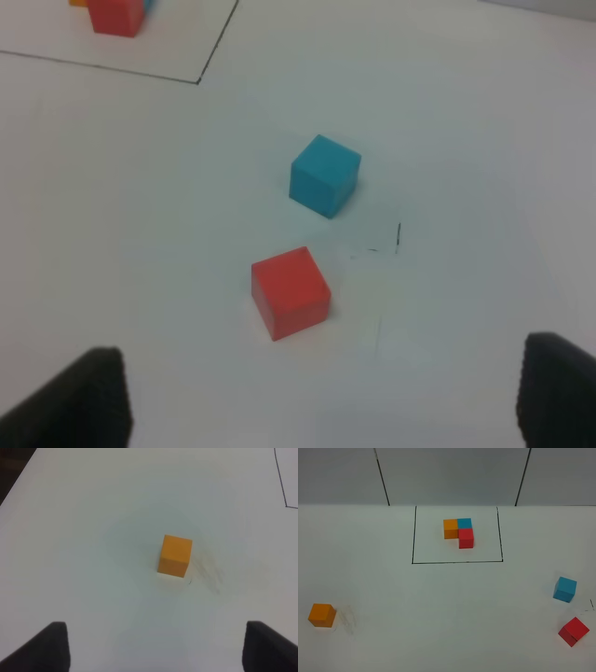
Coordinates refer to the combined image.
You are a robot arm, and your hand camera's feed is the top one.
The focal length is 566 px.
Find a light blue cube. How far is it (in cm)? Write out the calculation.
Location: (325, 173)
Endpoints: (307, 206), (340, 145)
Size in pixels = sqrt((340 - 307)^2 + (206 - 145)^2) = 69 px
Physical size: about 5.3 cm
Distance = focal length * physical size / size in pixels = 566 * 5.3 / 69 = 43.5 cm
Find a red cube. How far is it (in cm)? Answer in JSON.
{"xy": [291, 292], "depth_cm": 35.3}
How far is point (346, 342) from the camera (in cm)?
37.6
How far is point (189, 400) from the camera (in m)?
0.34
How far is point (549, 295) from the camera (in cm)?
41.3
